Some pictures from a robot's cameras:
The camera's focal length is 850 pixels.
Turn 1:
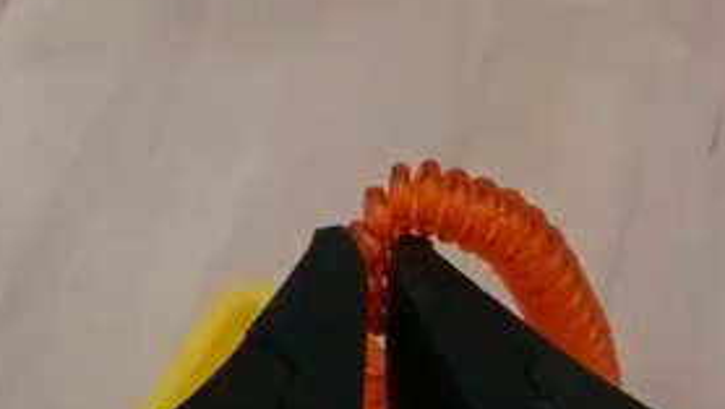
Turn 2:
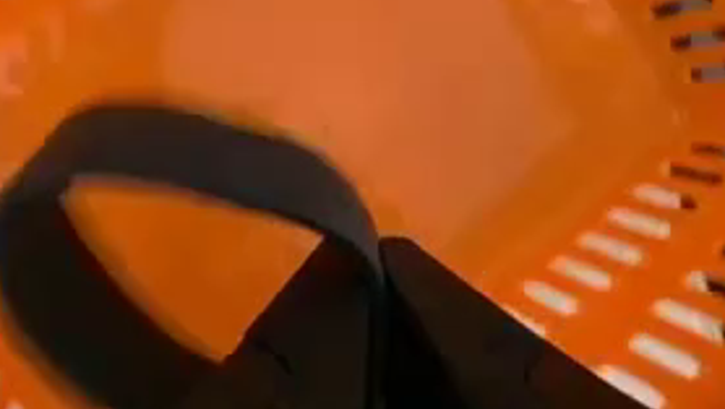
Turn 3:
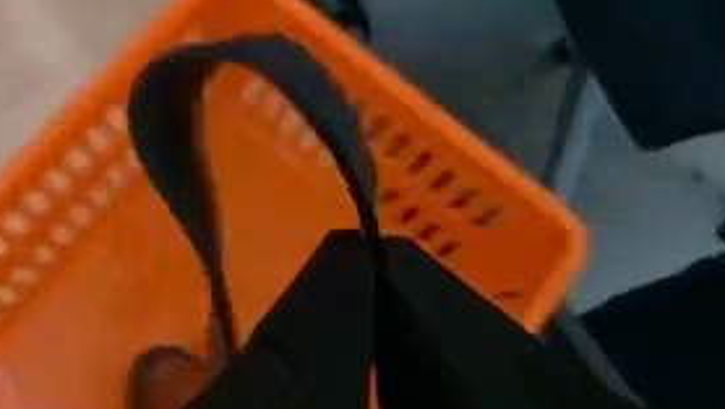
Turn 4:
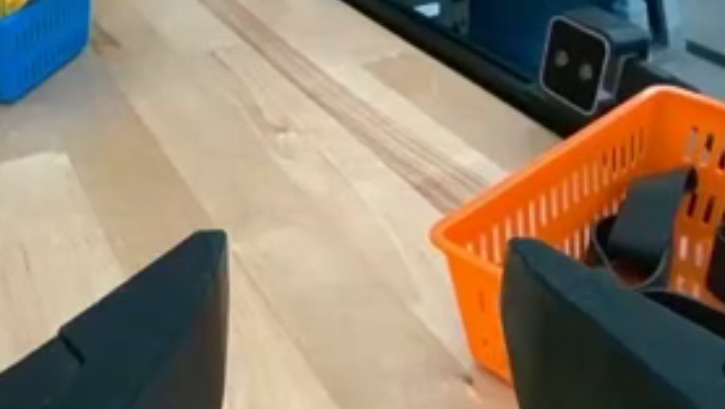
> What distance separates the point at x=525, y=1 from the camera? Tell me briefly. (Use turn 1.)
The point at x=525, y=1 sits about 0.249 m away.
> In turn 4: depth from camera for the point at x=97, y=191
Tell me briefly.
The point at x=97, y=191 sits about 0.428 m away.
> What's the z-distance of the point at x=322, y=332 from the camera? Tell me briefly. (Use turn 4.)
I'd say 0.349 m.
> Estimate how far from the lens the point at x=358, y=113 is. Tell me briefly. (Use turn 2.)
Estimated at 0.175 m.
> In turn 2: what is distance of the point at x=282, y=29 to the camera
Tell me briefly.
Somewhere near 0.168 m.
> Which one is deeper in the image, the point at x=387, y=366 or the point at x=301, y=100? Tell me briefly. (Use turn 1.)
The point at x=301, y=100, by depth.
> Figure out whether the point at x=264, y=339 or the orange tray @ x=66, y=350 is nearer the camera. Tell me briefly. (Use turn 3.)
The point at x=264, y=339 is closer to the camera.
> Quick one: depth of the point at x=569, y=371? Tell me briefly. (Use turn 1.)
0.073 m, roughly.
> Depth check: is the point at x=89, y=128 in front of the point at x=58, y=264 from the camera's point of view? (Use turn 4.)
nope
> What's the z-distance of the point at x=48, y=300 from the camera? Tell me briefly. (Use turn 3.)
I'd say 0.242 m.
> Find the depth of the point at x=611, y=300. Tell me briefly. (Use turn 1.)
0.226 m or so.
